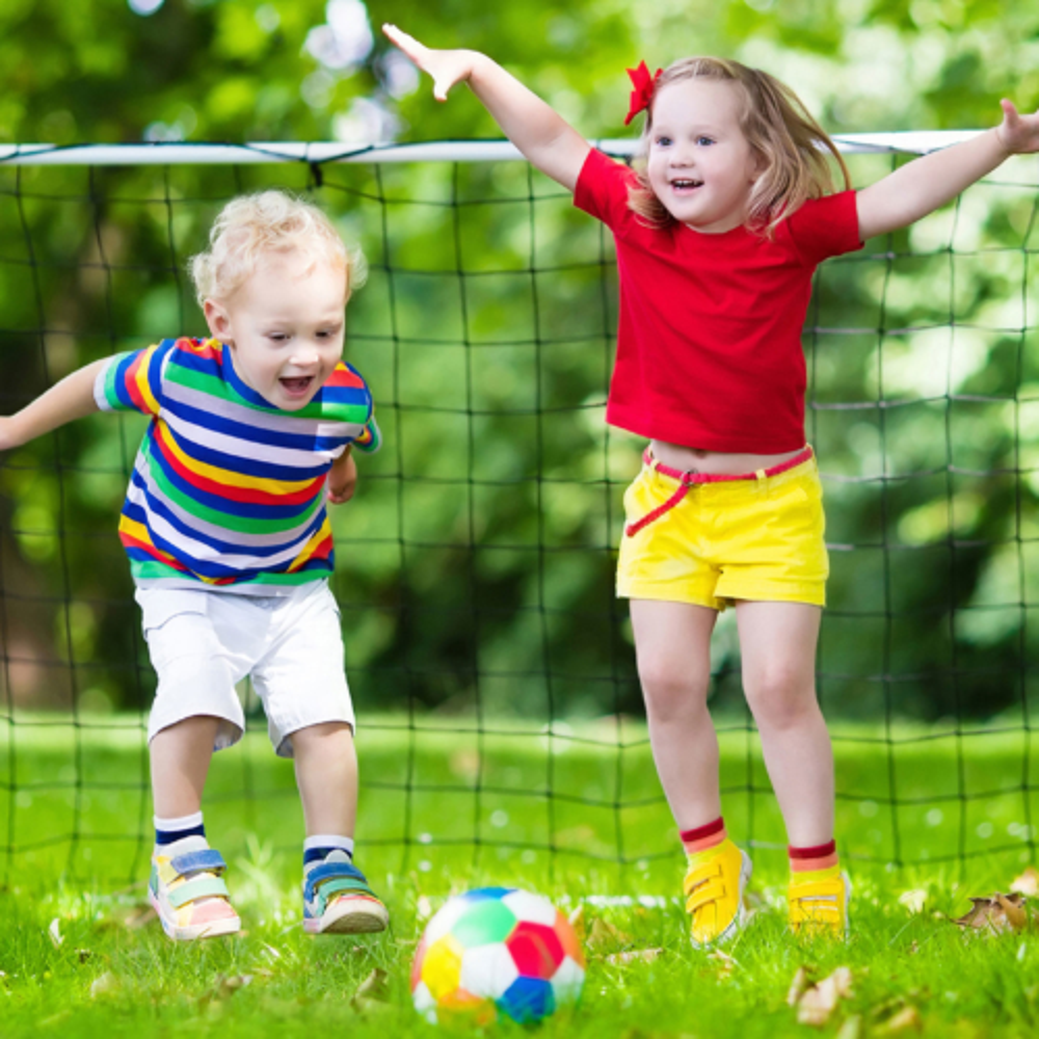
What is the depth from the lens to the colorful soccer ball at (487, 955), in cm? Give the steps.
Edge pixels: (413, 958), (583, 958)
Actual span parallel to the image plane: about 28.7 cm
Apparent span = 583 - 413 = 170 px
Focal length: about 2700 px
Distance from the camera = focal length * actual span / apparent span = 2700 * 28.7 / 170 = 455.8 cm
